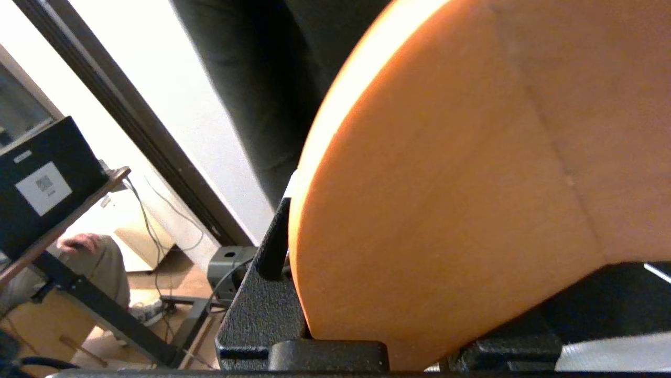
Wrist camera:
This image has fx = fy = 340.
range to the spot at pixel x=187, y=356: 1289 millimeters
